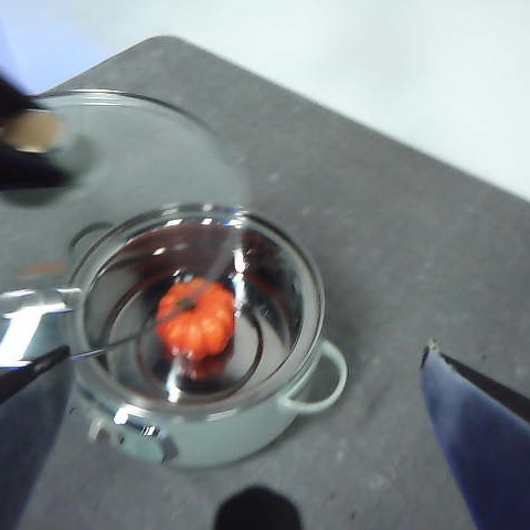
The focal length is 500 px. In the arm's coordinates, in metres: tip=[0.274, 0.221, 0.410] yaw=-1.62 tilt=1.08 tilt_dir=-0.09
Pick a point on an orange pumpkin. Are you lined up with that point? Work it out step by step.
Orange pumpkin: pixel (197, 319)
Going straight down, the gripper lands: below the image
Error right in the image ≈ -0.029 m
Error up in the image ≈ 0.196 m
Image right, in the arm's axes = (cos(yaw), sin(yaw)) = (cos(-1.62), sin(-1.62)) = (-0.049, -0.999)
Image up, in the arm's axes = (-sin(yaw), cos(yaw)) = (0.999, -0.049)
Move = error right × image right + error up × image up = -0.029 × (-0.049, -0.999) + 0.196 × (0.999, -0.049) = (0.197, 0.019) m
Target = tip + move = (0.274, 0.221) + (0.197, 0.019) = (0.471, 0.240) m
Length of the move = √(0.197² + 0.019²) = 0.198 m
Lined up (within 0.02 m)? 0.198 ≥ 0.02, so no
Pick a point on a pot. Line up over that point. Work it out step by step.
Pot: pixel (220, 425)
Going straight down, the gripper lands: below the image
Error right in the image ≈ -0.003 m
Error up in the image ≈ 0.094 m
Image right, in the arm's axes = (cos(yaw), sin(yaw)) = (cos(-1.62), sin(-1.62)) = (-0.049, -0.999)
Image up, in the arm's axes = (-sin(yaw), cos(yaw)) = (0.999, -0.049)
Move = error right × image right + error up × image up = -0.003 × (-0.049, -0.999) + 0.094 × (0.999, -0.049) = (0.094, -0.002) m
Target = tip + move = (0.274, 0.221) + (0.094, -0.002) = (0.368, 0.219) m
Length of the move = √(0.094² + (-0.002)²) = 0.094 m
Lined up already (within 0.02 m)? 0.094 ≥ 0.02, so no
